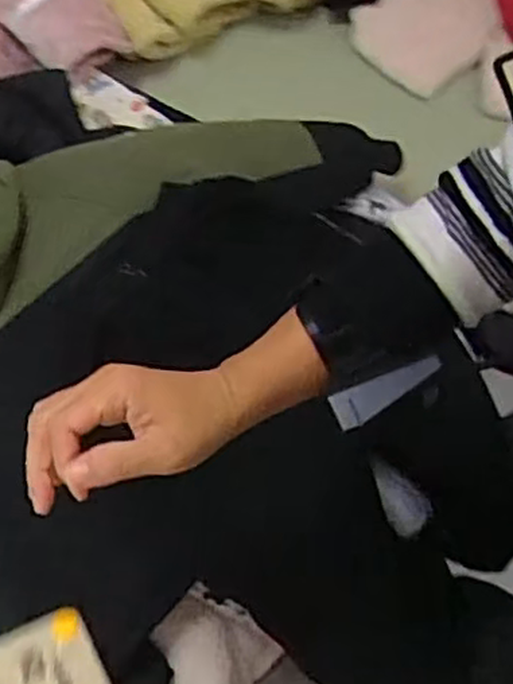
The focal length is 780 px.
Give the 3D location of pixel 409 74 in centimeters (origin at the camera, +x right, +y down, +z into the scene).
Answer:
(21.5, -37.8, 110.3)

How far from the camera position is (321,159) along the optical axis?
36.82 inches

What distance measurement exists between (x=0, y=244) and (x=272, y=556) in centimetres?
44.5

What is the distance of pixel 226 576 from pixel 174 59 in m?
0.703

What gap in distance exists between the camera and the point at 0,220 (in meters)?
0.792

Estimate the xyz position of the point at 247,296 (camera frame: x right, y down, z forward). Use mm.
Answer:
(-10, -46, 787)

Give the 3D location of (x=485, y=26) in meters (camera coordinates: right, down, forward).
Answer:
(0.321, -0.446, 1.104)

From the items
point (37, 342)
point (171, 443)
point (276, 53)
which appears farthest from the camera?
point (276, 53)

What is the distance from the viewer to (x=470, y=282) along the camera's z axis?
1.453 feet

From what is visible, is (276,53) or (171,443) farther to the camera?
(276,53)

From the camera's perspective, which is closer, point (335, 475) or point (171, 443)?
point (171, 443)

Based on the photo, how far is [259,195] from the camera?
832 mm

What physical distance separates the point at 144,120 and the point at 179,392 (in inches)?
24.71

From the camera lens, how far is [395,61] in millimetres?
1094

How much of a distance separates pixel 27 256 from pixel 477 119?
2.086ft

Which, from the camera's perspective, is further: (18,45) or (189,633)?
(18,45)

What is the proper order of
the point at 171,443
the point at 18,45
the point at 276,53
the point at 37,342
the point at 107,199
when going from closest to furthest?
1. the point at 171,443
2. the point at 37,342
3. the point at 107,199
4. the point at 18,45
5. the point at 276,53

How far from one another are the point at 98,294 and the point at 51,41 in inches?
16.86

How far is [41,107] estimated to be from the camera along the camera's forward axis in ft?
2.725

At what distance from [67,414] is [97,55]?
716 mm

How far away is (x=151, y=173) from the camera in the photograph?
2.863ft

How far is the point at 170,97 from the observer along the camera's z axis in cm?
105.9

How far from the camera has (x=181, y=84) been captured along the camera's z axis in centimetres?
108.4
